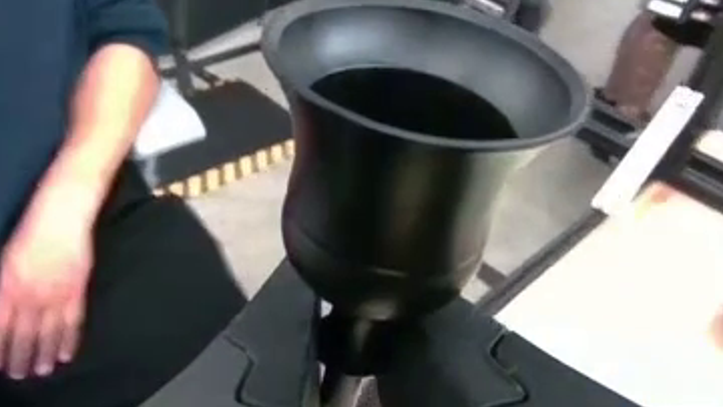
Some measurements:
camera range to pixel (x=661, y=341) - 55.3 cm.
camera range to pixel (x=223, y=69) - 268.2 cm.
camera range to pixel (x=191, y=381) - 6.4 cm.
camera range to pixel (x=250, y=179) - 209.8 cm.
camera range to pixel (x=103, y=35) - 70.3 cm.
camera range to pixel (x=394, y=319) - 8.5 cm.
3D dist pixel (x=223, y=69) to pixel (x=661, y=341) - 237.8 cm.
